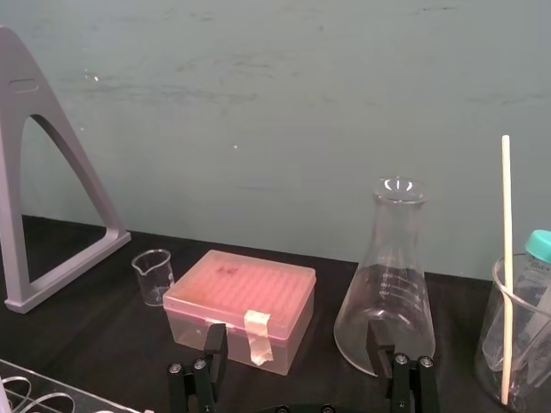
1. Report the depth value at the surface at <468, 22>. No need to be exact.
About 50 cm.
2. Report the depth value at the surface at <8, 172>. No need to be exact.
About 34 cm.
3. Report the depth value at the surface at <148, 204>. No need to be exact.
About 85 cm.
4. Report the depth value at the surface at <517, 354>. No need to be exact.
About 24 cm.
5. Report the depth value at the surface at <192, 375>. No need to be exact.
About 14 cm.
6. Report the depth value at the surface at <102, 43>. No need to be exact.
About 71 cm.
